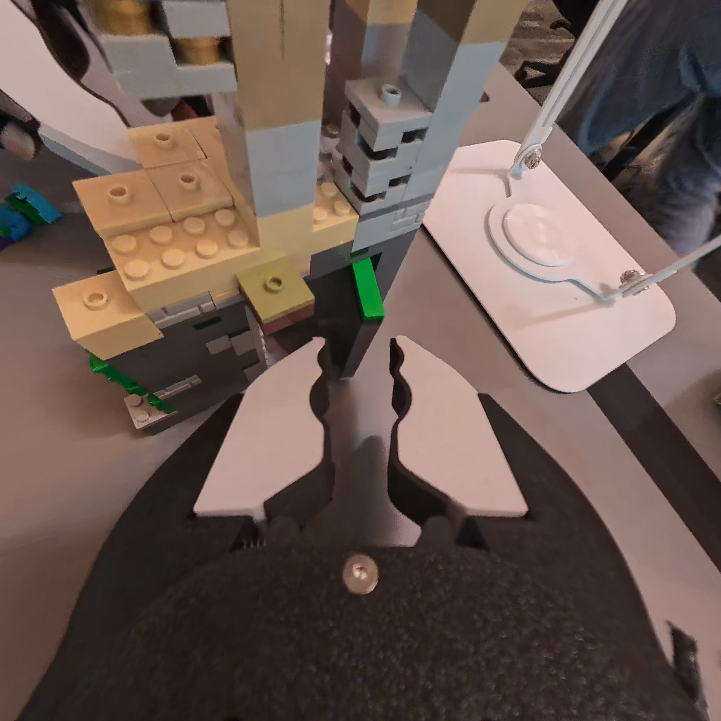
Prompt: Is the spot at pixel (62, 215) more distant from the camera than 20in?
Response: no

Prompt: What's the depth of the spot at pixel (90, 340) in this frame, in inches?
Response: 2.9

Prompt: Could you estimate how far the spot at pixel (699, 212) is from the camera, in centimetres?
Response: 98.1

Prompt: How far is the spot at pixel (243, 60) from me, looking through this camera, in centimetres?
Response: 4.7

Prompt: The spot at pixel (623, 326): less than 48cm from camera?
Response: yes

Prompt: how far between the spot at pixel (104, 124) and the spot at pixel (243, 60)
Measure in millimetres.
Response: 119

